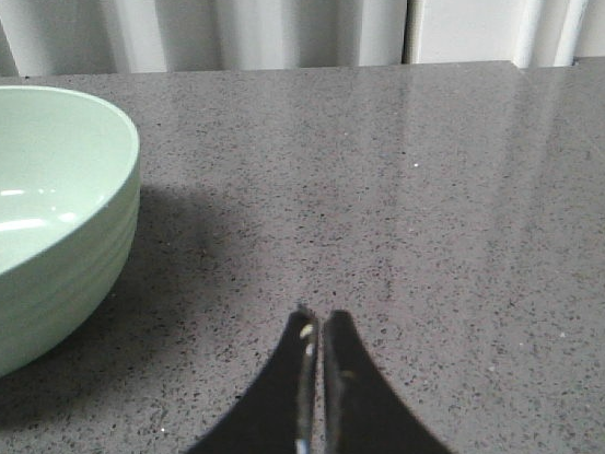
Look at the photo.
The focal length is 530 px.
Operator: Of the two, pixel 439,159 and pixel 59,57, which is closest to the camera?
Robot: Pixel 439,159.
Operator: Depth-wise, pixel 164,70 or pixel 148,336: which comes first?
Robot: Pixel 148,336.
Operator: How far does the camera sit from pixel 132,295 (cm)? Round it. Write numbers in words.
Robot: Thirty-three centimetres.
